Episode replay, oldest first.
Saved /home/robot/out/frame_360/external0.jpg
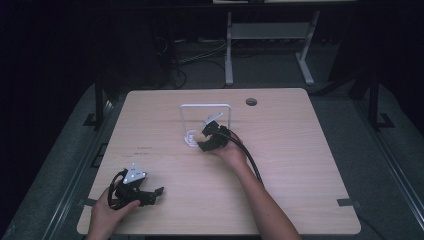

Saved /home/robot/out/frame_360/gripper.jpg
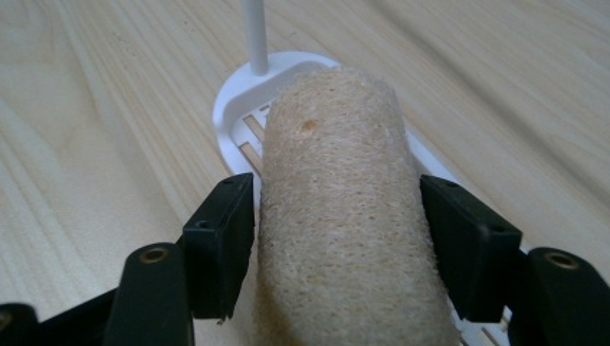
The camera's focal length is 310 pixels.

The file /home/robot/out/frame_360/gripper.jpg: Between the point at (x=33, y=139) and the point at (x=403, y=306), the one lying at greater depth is the point at (x=33, y=139).
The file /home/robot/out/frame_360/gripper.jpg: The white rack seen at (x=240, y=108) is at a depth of 136 millimetres.
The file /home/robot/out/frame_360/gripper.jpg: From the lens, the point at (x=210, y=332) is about 97 millimetres away.
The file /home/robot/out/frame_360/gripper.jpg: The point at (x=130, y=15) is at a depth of 166 millimetres.
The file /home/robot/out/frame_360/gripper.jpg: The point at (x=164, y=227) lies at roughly 121 millimetres from the camera.
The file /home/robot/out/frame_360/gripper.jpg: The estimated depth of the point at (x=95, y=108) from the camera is 141 millimetres.
